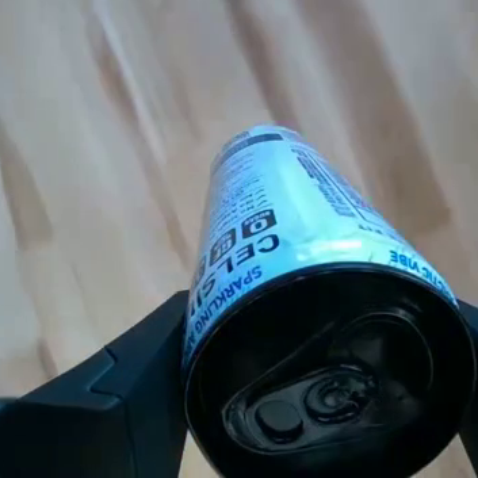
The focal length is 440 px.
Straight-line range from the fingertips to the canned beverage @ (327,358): 0.03 meters.
